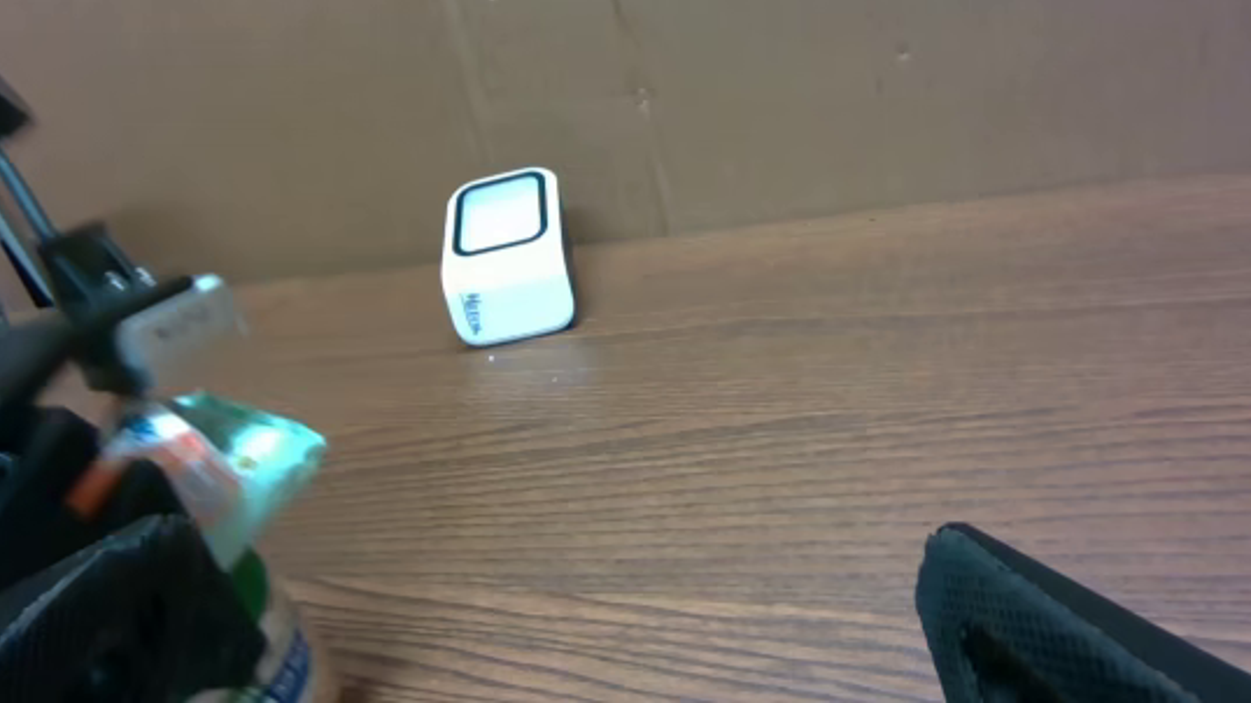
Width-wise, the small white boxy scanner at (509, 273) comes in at 9.1 cm.
